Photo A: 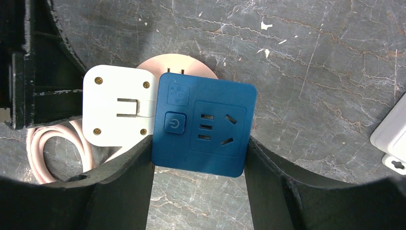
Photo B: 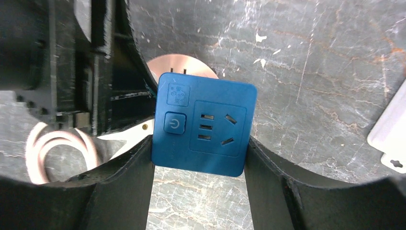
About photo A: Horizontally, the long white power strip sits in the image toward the right.
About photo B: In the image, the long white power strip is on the right.
